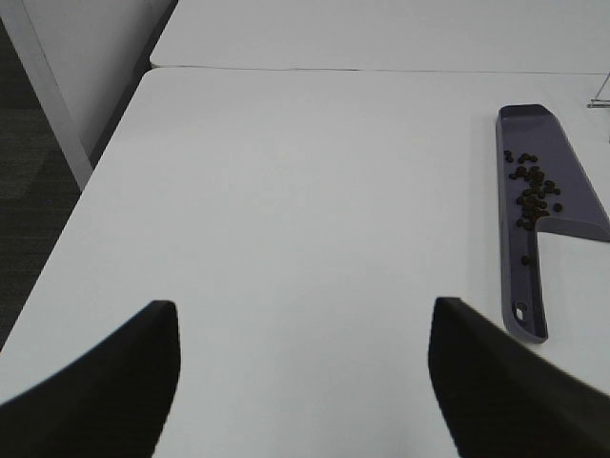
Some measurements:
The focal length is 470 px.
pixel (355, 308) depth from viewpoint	41 cm
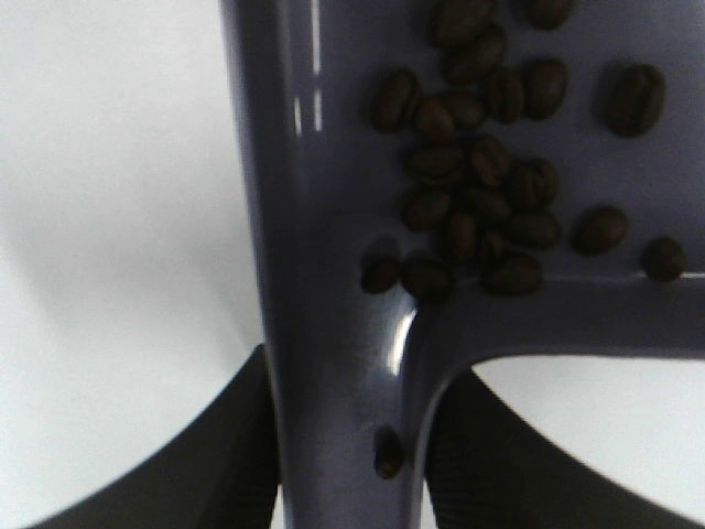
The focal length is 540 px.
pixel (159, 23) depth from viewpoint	9 cm
